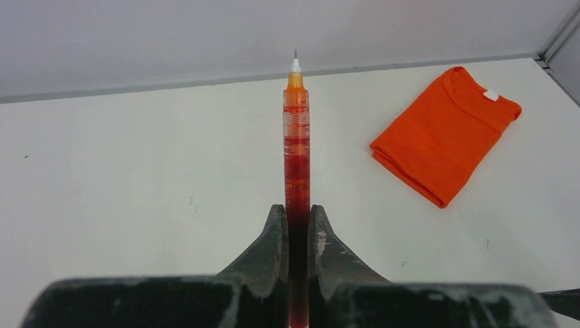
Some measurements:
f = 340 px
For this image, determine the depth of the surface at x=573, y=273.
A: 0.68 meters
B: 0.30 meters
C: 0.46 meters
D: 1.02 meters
C

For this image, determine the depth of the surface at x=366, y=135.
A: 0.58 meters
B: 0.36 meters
A

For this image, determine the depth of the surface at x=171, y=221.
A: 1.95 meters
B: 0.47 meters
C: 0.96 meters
B

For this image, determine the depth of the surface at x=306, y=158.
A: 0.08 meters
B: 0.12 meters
B

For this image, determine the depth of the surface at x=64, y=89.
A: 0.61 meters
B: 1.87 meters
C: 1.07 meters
A

